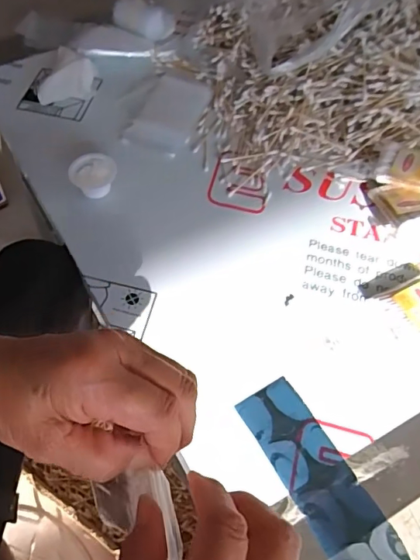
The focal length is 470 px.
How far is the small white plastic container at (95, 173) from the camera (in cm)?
57.4
